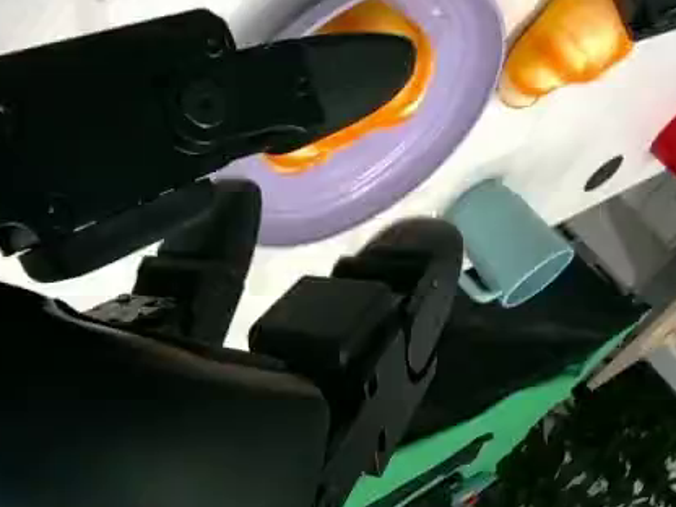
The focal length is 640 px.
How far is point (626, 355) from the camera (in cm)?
204.3
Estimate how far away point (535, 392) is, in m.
1.082
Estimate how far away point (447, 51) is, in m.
0.381
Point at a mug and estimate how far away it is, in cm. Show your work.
Pixel: (514, 251)
Edges: (451, 204), (540, 290)
Apparent span = √((540 - 451)² + (290 - 204)²) = 124 px
Physical span ≈ 11.3 cm
Distance from the camera = focal length · physical span / apparent span = 640 · 11.3 / 124 = 58.3 cm
